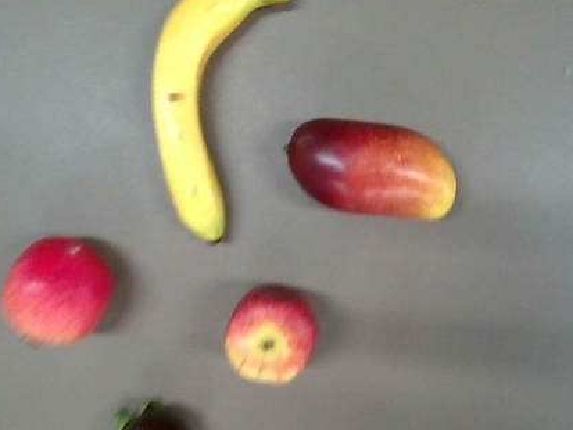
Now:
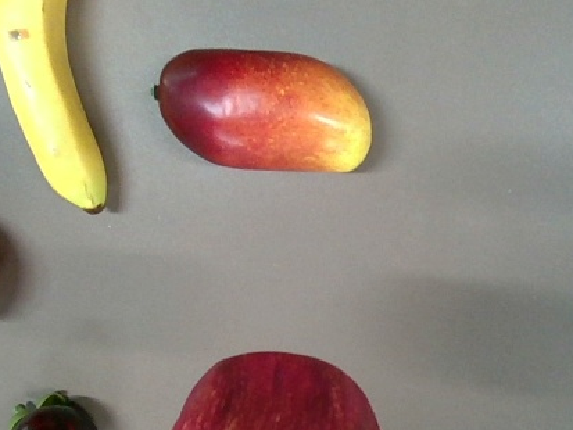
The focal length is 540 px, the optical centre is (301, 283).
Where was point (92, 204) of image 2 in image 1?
[215, 236]
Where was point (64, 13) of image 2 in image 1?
[202, 79]
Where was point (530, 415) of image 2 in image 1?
[560, 418]
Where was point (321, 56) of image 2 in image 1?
[411, 127]
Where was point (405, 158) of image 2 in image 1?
[472, 210]
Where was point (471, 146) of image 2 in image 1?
[523, 203]
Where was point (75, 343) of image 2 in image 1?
[175, 356]
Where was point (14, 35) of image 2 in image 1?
[172, 97]
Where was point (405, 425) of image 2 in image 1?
[459, 427]
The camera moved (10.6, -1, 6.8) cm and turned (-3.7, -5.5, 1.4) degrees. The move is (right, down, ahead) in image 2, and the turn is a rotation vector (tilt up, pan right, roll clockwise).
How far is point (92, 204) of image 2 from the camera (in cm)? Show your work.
Match in image 1: (215, 236)
Lens distortion: small
With the camera's turn undone = (215, 236) rotated by (3.7, 5.5, -1.4) degrees = (266, 203)
Shift in x = 266 - 92 = 174 px
Pixels from centre = 266 - 301 = -35 px
Depth = (focal length × move right - pixels from centre × move ahead) / shift = (540 × 10.6 - (-35) × 6.8) / 174 = (5724 - (-238)) / 174 = 5962 / 174 = 34.3 cm
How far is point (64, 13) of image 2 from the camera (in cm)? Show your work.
Match in image 1: (202, 79)
Lens distortion: small
With the camera's turn undone = (202, 79) rotated by (3.7, 5.5, -1.4) degrees = (247, 43)
Shift in x = 247 - 64 = 183 px
Pixels from centre = 247 - 301 = -54 px
Depth = (focal length × move right - pixels from centre × move ahead) / shift = (540 × 10.6 - (-54) × 6.8) / 183 = (5724 - (-367.2)) / 183 = 6091.2 / 183 = 33.3 cm
